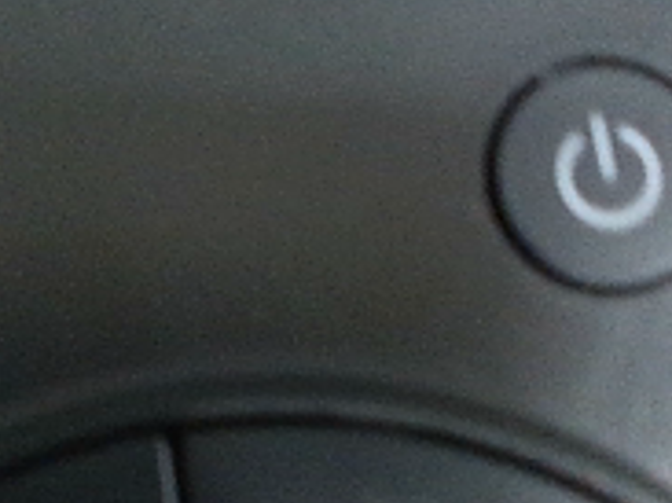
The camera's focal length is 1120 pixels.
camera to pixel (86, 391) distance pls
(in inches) 2.1 in.
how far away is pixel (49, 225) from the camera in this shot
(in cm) Roughly 5.3 cm from the viewpoint.
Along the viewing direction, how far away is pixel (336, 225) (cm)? I'd estimate 5.6 cm.
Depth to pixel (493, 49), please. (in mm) Roughly 58 mm from the viewpoint.
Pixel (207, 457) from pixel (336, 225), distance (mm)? About 13 mm, straight-line.
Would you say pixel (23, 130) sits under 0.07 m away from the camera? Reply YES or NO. YES
